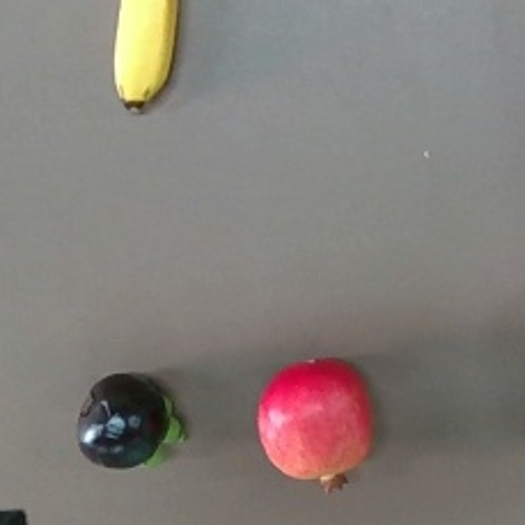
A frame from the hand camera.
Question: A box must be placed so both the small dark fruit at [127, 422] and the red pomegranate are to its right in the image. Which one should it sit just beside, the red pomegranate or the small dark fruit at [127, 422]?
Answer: The small dark fruit

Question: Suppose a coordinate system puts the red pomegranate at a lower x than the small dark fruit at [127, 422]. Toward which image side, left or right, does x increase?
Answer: Left

